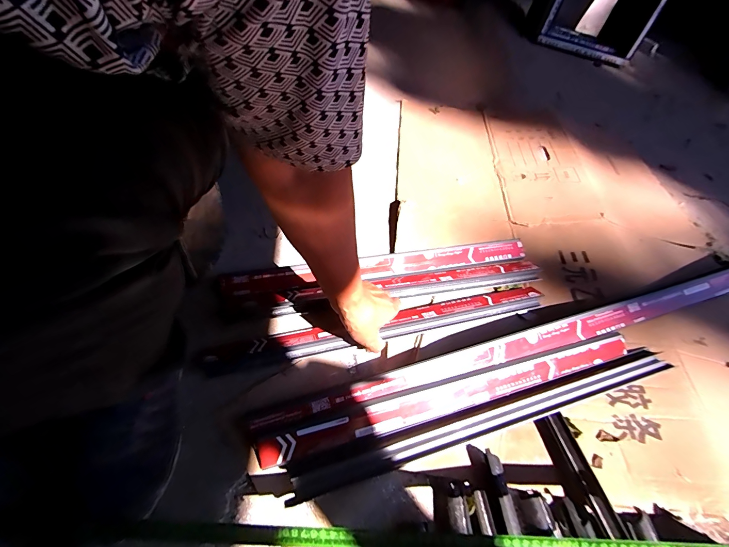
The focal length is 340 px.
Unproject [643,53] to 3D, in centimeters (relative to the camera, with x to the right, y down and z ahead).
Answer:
(167.1, -131.9, 206.3)

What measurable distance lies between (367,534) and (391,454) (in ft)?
0.40

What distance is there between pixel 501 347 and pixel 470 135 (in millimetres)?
748

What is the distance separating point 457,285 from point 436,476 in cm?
33.5

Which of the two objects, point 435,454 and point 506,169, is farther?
point 506,169

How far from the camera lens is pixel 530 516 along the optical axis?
459 millimetres

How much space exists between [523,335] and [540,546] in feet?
0.97

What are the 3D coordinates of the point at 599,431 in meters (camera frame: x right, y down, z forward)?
(0.366, 0.245, 0.536)

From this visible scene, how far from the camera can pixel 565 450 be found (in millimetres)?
504

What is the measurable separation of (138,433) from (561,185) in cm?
103.2

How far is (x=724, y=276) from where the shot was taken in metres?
0.69

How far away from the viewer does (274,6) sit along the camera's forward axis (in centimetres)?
14.9

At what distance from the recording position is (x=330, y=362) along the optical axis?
55.7 centimetres

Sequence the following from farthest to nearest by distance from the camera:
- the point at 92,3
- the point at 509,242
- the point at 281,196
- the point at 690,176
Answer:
the point at 690,176 > the point at 509,242 > the point at 281,196 > the point at 92,3

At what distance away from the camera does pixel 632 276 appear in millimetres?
715

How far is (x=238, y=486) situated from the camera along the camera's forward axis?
1.440 ft

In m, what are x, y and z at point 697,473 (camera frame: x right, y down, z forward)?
(0.471, 0.283, 0.486)

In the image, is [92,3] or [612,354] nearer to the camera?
[92,3]

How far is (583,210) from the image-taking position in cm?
84.7

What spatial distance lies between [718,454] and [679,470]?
0.07m

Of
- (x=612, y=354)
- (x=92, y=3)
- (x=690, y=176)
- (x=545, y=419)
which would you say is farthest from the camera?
(x=690, y=176)

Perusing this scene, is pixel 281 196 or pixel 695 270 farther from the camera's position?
pixel 695 270

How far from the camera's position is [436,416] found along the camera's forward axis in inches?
20.05
